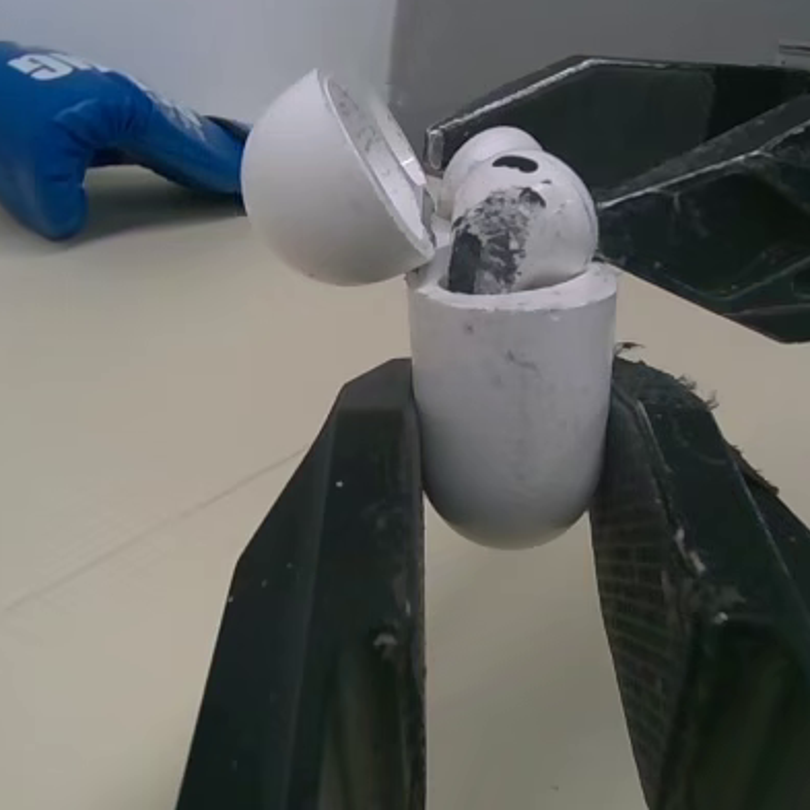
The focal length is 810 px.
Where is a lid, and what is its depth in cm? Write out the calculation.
Pixel: (336, 196)
Opposite edges: (285, 92), (379, 280)
Apparent span = sqrt((379 - 285)^2 + (280 - 92)^2) = 210 px
Physical span ≈ 2.0 cm
Distance from the camera = focal length * physical span / apparent span = 810 * 2.0 / 210 = 7.7 cm
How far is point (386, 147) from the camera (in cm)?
7.8
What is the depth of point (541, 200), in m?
0.073
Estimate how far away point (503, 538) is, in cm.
8.0
